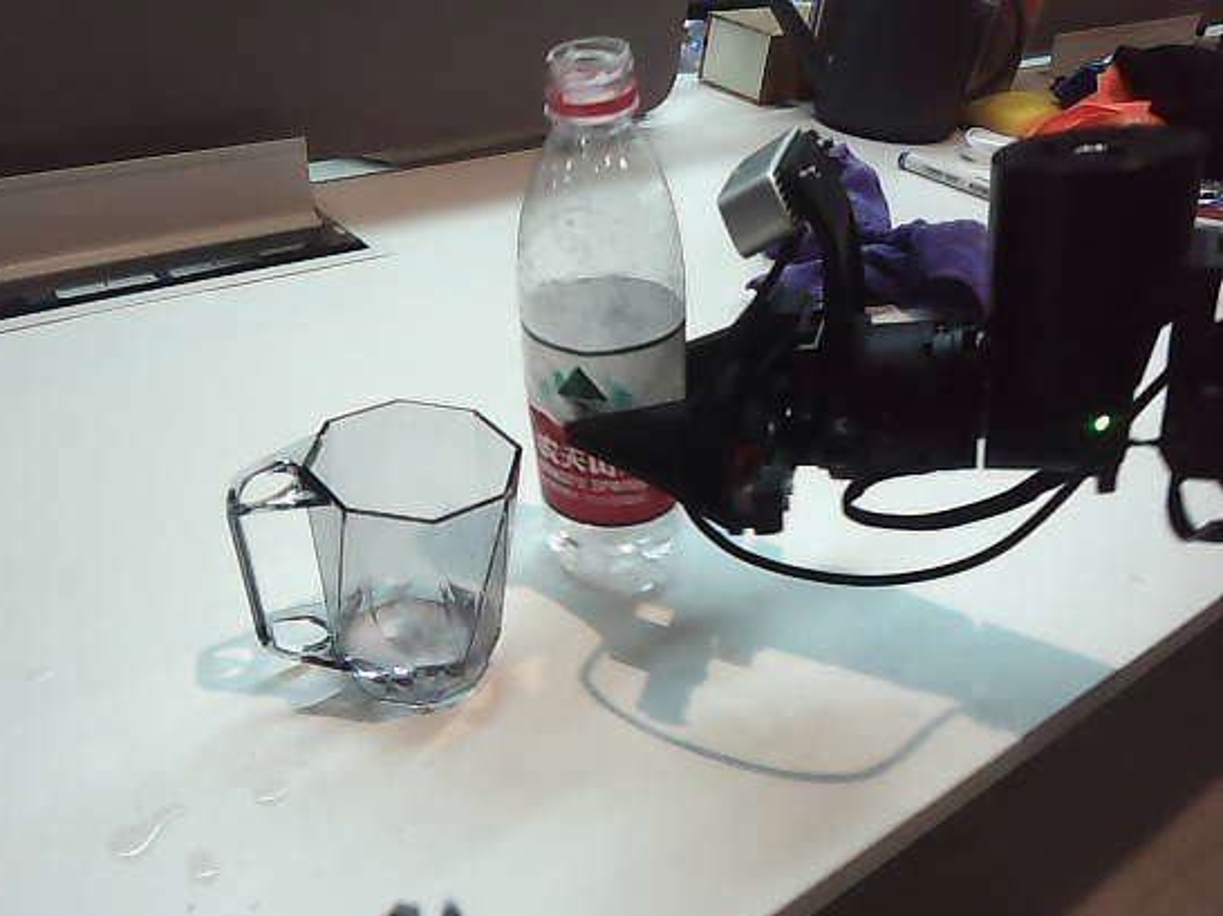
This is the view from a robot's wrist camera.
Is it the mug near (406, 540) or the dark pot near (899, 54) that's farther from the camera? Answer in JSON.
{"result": "dark pot"}
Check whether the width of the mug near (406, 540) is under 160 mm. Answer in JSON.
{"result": true}
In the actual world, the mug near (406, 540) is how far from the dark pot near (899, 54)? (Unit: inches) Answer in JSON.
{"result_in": 35.8}
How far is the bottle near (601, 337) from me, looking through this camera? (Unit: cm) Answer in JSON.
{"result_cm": 37.9}
